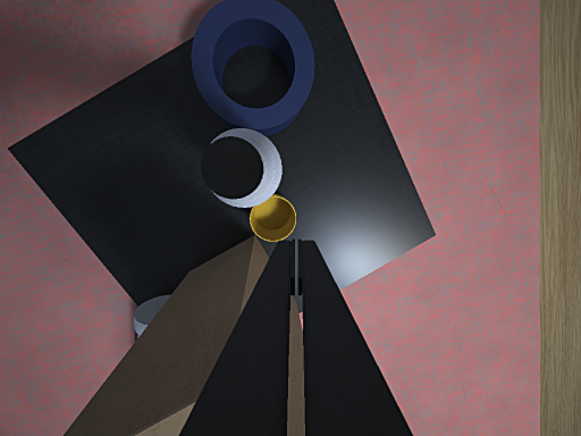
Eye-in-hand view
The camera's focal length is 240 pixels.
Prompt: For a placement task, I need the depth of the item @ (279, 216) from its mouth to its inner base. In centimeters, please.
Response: 3.9 cm

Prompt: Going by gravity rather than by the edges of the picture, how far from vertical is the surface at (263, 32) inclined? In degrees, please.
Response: 0 deg

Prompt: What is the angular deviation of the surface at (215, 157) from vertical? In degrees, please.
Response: 90 deg

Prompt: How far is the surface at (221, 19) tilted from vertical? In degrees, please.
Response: 90 deg

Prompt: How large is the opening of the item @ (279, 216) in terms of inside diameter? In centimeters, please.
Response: 4.8 cm

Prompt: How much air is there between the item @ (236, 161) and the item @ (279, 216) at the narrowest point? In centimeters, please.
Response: 0.4 cm

